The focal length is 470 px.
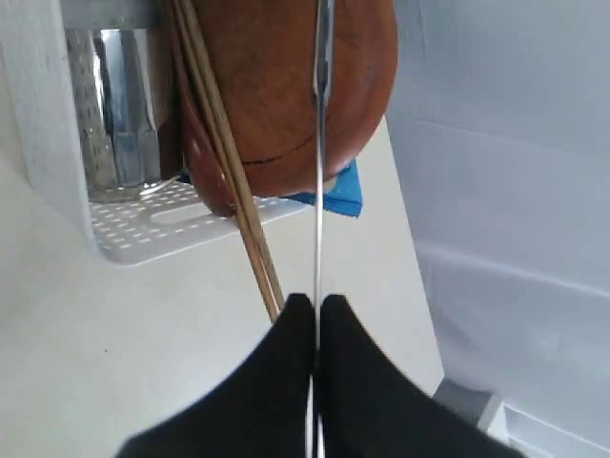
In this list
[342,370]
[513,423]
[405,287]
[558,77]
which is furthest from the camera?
[513,423]

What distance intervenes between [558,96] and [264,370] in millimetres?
580

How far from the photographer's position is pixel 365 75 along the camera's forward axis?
0.659 feet

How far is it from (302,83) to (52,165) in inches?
4.71

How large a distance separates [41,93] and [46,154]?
0.03 m

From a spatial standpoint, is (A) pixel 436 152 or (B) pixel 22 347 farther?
(A) pixel 436 152

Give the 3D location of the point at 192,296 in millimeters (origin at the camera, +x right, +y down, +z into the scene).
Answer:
(-85, 65, 359)

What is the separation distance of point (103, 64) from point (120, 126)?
27mm

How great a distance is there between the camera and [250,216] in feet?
0.75

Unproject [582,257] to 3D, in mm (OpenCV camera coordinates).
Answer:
(383, 64, 652)

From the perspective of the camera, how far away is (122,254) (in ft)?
0.72

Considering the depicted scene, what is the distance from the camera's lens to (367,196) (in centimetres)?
50.8

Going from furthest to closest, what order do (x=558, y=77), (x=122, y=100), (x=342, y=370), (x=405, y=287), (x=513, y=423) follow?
(x=513, y=423)
(x=405, y=287)
(x=558, y=77)
(x=122, y=100)
(x=342, y=370)

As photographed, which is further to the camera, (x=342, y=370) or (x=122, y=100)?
(x=122, y=100)

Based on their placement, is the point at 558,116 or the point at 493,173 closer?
the point at 558,116

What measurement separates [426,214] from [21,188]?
2.026ft

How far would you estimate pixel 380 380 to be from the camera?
7.7cm

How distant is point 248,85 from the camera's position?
21.8cm

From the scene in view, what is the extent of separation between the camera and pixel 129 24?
214mm

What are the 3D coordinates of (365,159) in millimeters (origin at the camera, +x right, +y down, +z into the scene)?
(64, -53, 490)

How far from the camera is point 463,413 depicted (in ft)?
3.31

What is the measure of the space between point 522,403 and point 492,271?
0.36 meters

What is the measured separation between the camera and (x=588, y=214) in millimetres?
612
